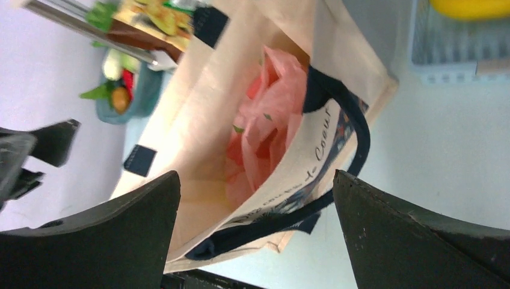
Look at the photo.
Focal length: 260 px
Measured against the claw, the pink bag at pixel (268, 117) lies right.
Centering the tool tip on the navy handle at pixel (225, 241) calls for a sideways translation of 3.0 centimeters to the left.
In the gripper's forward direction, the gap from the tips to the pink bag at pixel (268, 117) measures 15.5 centimeters.
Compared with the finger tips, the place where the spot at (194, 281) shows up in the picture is lower.
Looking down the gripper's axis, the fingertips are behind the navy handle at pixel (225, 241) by 0.5 centimeters.
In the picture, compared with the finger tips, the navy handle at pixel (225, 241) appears lower.
